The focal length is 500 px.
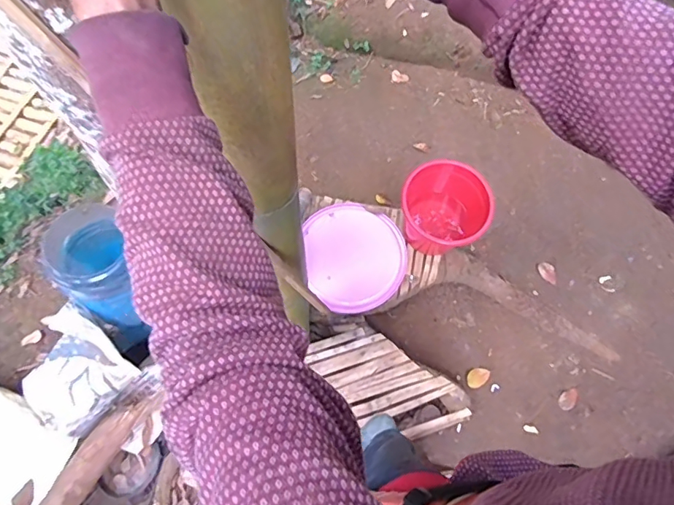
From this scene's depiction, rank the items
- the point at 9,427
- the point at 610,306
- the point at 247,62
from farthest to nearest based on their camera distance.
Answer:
the point at 610,306 → the point at 9,427 → the point at 247,62

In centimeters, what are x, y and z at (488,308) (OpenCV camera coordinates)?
(58.8, 21.7, 193.3)

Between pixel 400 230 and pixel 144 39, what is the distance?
151.4 cm

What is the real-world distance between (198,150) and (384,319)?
163.1 centimetres

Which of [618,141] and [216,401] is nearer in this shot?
[216,401]

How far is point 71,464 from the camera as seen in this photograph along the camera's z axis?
5.581ft

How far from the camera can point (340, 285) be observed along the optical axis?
1707mm

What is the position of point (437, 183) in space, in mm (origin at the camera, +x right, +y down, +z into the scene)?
(331, -226, 1629)

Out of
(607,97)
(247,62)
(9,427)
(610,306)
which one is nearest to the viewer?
(607,97)

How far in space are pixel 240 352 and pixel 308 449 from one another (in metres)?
0.07

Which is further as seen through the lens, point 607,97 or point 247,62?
point 247,62

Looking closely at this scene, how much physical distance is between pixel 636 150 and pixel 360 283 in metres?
1.45

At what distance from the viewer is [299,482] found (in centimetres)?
21.1

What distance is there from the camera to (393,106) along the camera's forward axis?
230.0 centimetres

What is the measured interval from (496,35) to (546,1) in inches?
1.19

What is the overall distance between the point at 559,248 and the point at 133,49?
2.03 meters

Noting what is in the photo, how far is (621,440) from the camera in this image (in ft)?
5.97

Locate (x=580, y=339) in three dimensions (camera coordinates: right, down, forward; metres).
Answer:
(0.944, 0.338, 1.918)

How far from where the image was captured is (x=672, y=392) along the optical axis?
186.2 cm

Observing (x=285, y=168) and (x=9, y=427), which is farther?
(x=9, y=427)

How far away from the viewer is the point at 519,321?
192.4 centimetres

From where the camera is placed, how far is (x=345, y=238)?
174.9cm

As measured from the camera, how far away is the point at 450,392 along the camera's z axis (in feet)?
5.52
